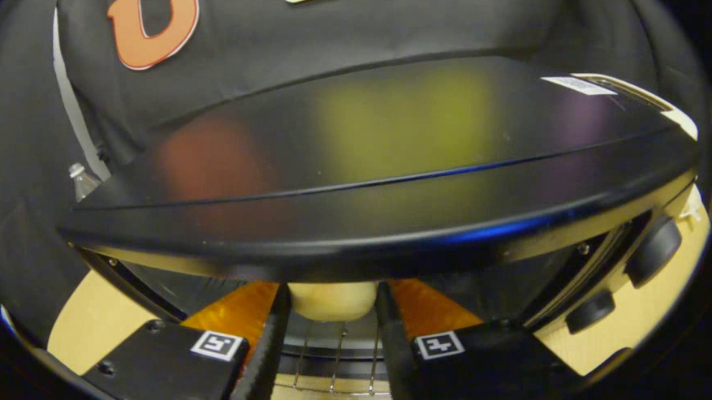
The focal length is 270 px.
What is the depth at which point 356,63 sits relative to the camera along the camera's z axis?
15.27 inches

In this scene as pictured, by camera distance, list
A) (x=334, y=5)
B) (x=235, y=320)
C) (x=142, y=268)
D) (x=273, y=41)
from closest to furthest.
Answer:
(x=235, y=320) → (x=142, y=268) → (x=334, y=5) → (x=273, y=41)

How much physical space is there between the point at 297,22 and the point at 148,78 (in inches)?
14.39

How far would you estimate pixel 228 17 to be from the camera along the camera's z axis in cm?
33.1

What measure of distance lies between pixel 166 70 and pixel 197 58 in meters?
0.091

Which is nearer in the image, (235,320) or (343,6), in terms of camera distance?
(235,320)

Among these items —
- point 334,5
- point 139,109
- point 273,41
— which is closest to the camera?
point 334,5

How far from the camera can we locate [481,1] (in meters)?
0.296

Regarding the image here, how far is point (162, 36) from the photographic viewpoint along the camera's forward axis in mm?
334

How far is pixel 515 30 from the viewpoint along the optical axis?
32.0cm

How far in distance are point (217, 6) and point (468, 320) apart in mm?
599

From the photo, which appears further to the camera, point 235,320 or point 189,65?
point 189,65

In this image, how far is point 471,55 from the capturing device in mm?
362

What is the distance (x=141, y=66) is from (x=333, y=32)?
0.441m

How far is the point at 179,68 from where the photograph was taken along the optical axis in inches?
15.06

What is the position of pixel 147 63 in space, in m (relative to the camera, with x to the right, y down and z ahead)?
(-0.452, -0.329, 0.365)

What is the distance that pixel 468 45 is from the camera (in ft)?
1.154

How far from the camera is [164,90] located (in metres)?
0.406

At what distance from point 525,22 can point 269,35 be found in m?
0.485

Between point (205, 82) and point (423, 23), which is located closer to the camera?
point (423, 23)

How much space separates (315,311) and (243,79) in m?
0.460

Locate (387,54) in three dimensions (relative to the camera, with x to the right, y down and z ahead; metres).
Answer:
(0.058, -0.273, 0.376)

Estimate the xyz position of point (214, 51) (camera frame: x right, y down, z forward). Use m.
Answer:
(-0.262, -0.314, 0.369)
